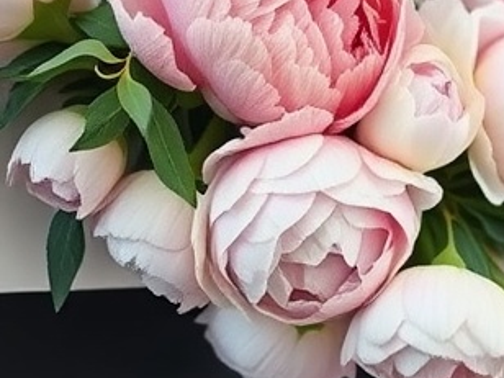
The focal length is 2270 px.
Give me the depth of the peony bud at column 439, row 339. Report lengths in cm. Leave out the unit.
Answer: 84.3
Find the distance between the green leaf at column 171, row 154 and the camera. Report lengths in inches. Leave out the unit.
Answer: 33.6
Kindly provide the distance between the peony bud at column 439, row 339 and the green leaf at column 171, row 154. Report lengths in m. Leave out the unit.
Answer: 0.123
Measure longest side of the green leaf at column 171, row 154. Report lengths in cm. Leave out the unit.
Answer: 4.5
